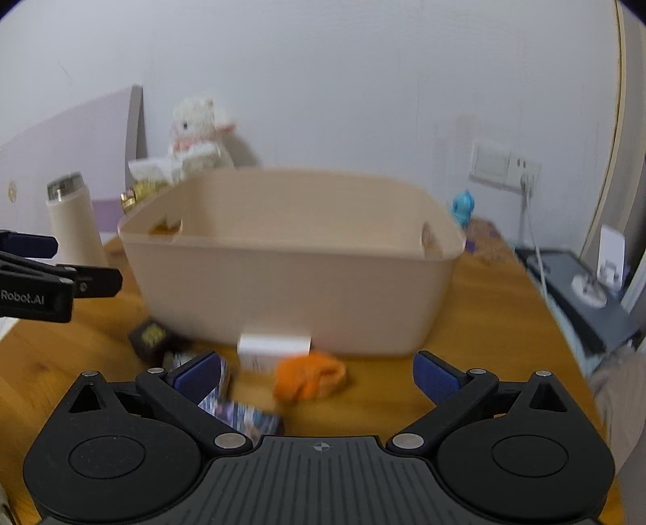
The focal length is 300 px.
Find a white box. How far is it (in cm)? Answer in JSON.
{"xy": [274, 348], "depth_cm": 22.6}
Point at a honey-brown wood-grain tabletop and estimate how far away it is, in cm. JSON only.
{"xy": [477, 330], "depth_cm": 29.3}
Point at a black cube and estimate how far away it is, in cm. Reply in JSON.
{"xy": [149, 338], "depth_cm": 22.3}
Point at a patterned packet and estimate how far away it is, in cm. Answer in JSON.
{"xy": [237, 415], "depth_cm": 18.5}
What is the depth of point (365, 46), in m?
0.43
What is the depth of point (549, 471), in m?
0.04
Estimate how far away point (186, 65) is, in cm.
48.3
